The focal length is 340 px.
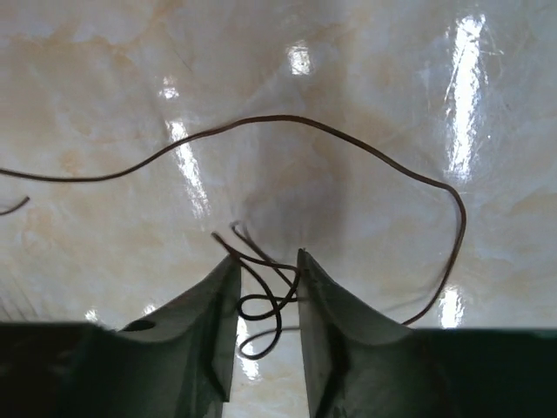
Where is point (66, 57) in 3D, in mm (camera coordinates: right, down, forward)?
(-87, -63, 138)

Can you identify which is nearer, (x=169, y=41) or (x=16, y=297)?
(x=169, y=41)

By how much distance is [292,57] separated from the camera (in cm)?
12.1

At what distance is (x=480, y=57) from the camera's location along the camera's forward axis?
10.9cm

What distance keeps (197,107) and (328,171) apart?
59 mm

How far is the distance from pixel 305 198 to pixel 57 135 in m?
0.118

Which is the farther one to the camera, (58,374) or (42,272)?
(42,272)

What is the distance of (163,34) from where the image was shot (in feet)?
0.414

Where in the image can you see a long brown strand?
(287,117)

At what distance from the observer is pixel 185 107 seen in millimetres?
138

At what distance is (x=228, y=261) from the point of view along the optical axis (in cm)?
12.5

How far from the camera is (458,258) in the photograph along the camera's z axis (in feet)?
0.469

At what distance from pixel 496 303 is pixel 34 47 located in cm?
22.5

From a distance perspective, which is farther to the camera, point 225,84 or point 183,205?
point 183,205

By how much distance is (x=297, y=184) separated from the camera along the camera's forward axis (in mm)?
143

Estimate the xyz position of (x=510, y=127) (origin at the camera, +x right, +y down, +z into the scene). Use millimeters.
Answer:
(80, -29, 117)

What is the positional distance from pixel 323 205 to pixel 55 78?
0.126m

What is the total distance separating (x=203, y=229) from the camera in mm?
164
